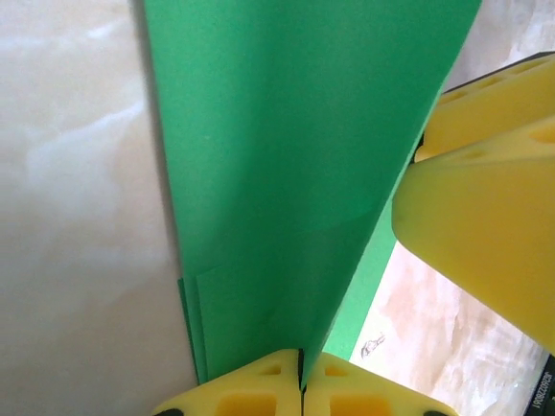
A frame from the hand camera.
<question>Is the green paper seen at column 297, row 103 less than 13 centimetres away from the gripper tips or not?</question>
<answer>yep</answer>
